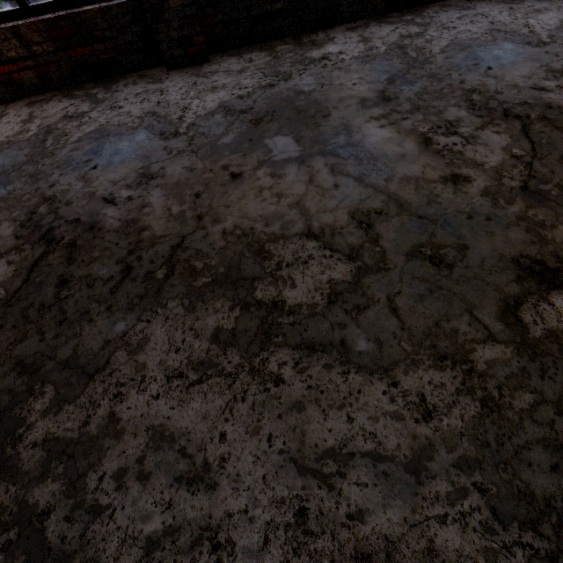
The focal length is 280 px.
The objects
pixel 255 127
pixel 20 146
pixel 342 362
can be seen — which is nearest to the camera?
pixel 342 362

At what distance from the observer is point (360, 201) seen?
2371mm

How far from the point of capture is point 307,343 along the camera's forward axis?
1.81 metres

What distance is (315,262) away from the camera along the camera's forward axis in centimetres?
211

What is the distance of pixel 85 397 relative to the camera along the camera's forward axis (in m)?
1.76

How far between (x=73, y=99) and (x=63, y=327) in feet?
11.2

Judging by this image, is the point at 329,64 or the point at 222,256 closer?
the point at 222,256

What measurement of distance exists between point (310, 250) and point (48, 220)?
2427 millimetres

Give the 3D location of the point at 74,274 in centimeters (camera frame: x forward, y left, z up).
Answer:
(225, 165, 5)

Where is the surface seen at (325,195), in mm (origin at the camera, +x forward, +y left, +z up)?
(2441, -378, 744)

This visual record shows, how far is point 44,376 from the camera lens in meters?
1.85

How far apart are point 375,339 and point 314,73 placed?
3.42 m

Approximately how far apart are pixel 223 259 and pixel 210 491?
1.47 metres

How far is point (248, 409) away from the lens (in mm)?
1641

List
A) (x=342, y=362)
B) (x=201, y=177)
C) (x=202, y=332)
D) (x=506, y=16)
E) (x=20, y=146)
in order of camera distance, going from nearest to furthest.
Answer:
1. (x=342, y=362)
2. (x=202, y=332)
3. (x=201, y=177)
4. (x=20, y=146)
5. (x=506, y=16)

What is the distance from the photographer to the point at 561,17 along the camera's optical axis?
367cm

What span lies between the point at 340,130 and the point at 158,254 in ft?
7.10

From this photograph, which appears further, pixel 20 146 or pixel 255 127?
pixel 20 146

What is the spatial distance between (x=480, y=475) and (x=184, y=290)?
2047 mm

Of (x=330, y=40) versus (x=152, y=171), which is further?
(x=330, y=40)

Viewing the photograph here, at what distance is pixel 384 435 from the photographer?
152 cm

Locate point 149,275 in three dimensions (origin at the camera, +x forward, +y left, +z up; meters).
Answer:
(2.18, 1.03, 0.04)

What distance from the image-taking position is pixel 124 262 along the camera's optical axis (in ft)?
7.43
